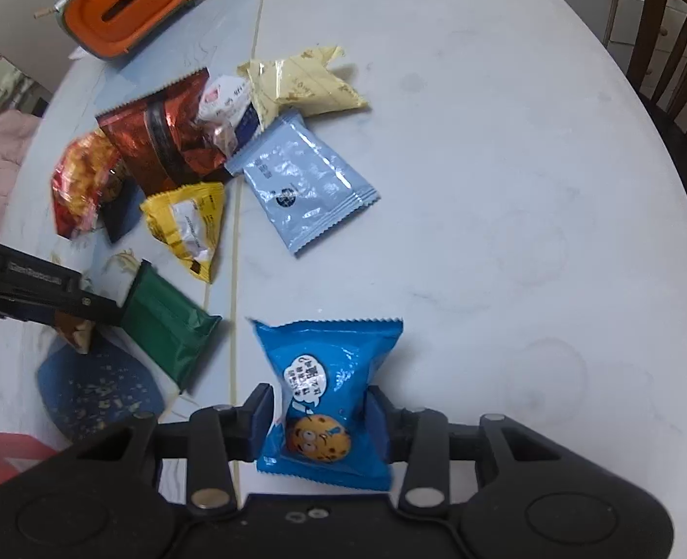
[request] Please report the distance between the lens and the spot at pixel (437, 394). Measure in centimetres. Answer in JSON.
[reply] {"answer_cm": 16.7}
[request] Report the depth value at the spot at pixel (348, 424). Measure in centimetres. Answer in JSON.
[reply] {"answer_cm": 12.2}
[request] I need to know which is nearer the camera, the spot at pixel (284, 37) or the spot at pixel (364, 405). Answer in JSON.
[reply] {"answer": "spot at pixel (364, 405)"}
